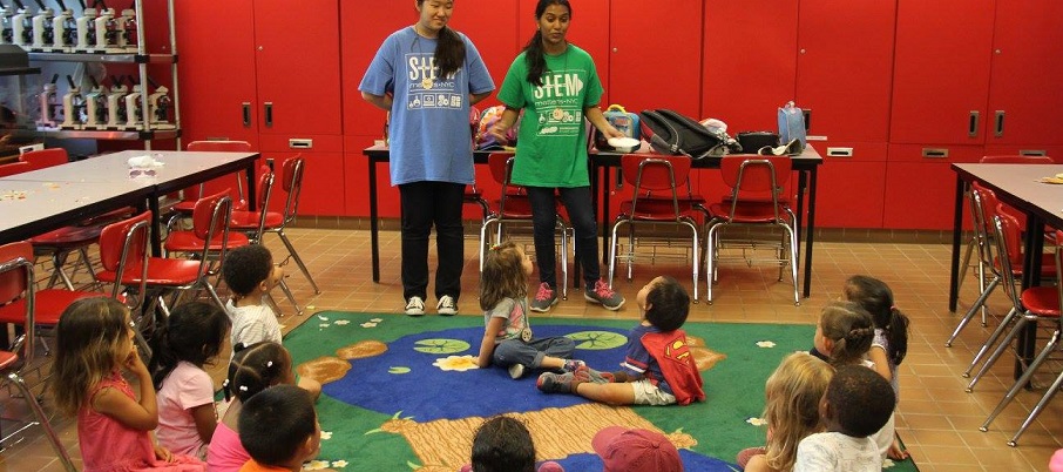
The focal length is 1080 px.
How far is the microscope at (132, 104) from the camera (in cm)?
810.2
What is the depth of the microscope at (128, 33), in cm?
809.4
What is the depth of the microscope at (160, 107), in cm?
818.0
